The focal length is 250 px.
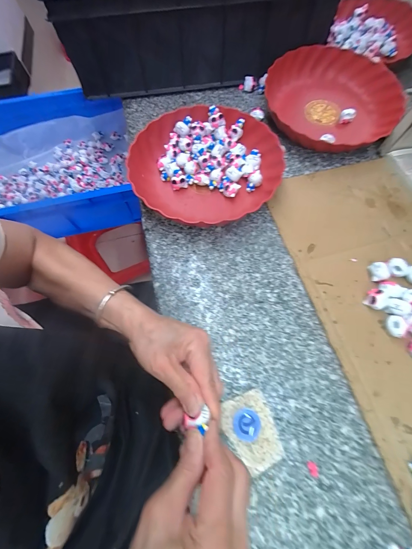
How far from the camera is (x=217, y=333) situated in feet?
1.127

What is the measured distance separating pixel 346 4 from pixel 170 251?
73.1 cm

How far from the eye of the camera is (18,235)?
302 millimetres

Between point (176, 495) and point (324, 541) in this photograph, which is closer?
point (176, 495)

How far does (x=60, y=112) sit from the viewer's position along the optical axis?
0.752m

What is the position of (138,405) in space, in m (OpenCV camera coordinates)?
(-0.103, 0.197, 0.403)

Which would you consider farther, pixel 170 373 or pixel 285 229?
pixel 285 229

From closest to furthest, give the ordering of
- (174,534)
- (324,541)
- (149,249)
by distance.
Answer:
(174,534), (324,541), (149,249)

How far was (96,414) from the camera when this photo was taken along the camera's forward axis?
29.2 centimetres

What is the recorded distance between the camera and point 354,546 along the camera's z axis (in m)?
0.275

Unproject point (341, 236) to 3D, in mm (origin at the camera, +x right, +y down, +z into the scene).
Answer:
(206, -61, 385)

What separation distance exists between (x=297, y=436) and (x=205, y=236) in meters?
0.279

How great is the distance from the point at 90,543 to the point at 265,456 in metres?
0.250

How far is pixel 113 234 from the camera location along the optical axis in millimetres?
1209

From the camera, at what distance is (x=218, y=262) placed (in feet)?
1.244

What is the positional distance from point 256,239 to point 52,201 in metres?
0.470

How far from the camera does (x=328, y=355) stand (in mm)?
334

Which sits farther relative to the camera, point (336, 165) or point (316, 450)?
point (336, 165)

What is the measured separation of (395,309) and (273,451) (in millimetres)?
225

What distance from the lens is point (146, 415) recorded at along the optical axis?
15.81 inches

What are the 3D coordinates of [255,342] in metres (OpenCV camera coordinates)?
(0.064, 0.085, 0.339)

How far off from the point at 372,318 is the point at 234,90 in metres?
0.517

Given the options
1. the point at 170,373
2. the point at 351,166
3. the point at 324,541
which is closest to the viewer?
the point at 170,373
